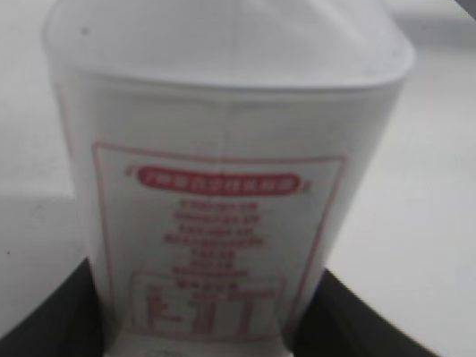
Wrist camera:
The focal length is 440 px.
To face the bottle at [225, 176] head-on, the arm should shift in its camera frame up.
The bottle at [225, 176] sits seven centimetres from the camera.
